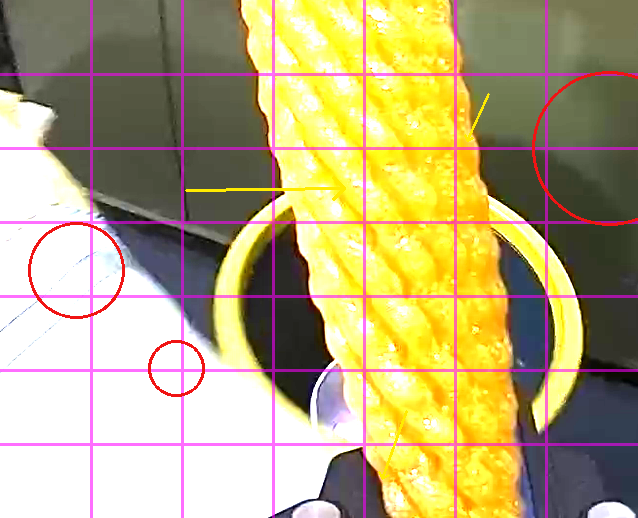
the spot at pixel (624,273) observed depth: 86.4 centimetres
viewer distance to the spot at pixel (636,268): 84.6 centimetres
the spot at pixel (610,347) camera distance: 100.7 centimetres
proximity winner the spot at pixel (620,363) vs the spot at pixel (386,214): The spot at pixel (386,214)
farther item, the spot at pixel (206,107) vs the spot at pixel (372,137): The spot at pixel (206,107)
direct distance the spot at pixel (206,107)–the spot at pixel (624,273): 72.6 centimetres
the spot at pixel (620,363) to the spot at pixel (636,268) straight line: 28.3 centimetres
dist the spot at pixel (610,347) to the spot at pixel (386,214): 108.2 centimetres
